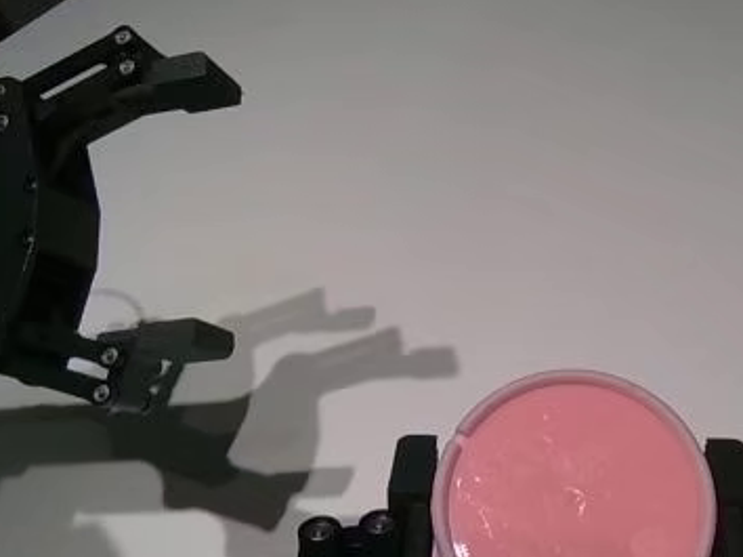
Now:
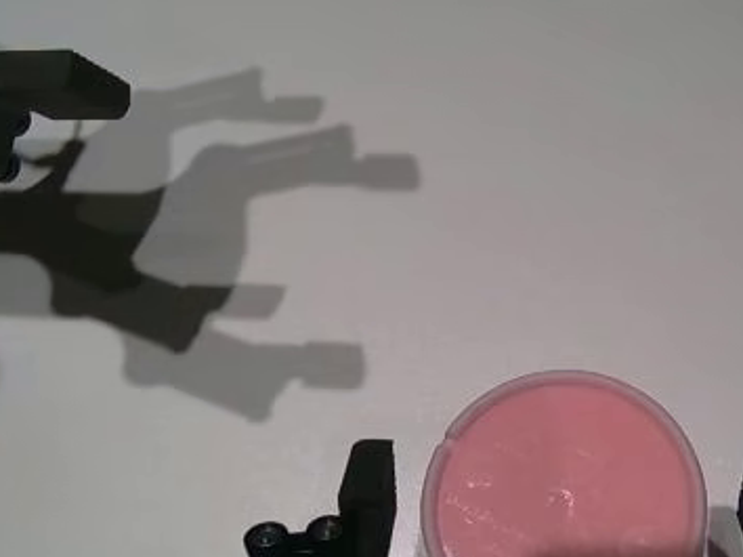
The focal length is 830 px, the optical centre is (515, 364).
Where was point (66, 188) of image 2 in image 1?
[171, 402]
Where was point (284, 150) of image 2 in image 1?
[346, 353]
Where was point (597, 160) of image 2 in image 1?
[604, 335]
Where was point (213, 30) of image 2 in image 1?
[283, 261]
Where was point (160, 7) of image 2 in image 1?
[240, 247]
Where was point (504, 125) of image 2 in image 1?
[525, 313]
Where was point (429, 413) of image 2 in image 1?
out of view
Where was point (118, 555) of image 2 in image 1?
out of view
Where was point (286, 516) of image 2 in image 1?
out of view
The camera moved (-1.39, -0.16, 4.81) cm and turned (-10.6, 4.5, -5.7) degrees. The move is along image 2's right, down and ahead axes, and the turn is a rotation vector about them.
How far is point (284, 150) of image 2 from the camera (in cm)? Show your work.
In image 1: (346, 353)
Lens distortion: small
Without the rotation = (346, 353) rotated by (10.6, -4.5, 5.7) degrees = (282, 175)
Disparity in y = 175 - 150 = 25 px
Pixels from centre = 175 - 364 = -189 px
Depth = (focal length * move down - pixels from centre * move ahead) / disparity = (830 * (-0.16) - (-189) * 4.81) / 25 = (-132.8 - (-909.09)) / 25 = 776.29 / 25 = 31.1 cm
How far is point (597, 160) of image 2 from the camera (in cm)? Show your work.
In image 1: (604, 335)
Lens distortion: small
Without the rotation = (604, 335) rotated by (10.6, -4.5, 5.7) degrees = (550, 185)
Disparity in x = 550 - 597 = -47 px
Pixels from centre = 550 - 515 = 35 px
Depth = (focal length * move right - pixels from centre * move ahead) / disparity = (830 * (-1.39) - 35 * 4.81) / (-47) = (-1153.7 - 168.35) / (-47) = -1322.05 / (-47) = 28.1 cm
